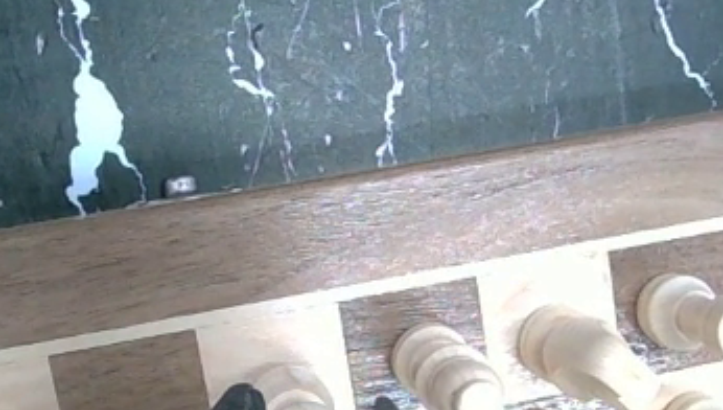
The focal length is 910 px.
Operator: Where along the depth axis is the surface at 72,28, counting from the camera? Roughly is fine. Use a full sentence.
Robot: Measured from the camera, the surface at 72,28 is 20cm away.
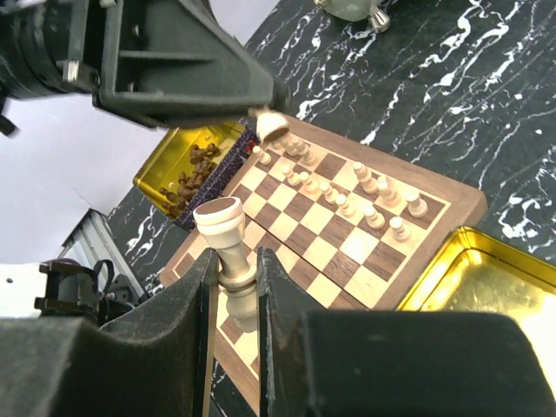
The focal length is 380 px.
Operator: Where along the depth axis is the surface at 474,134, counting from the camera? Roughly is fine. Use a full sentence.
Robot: Measured from the camera, the surface at 474,134 is 39cm away.
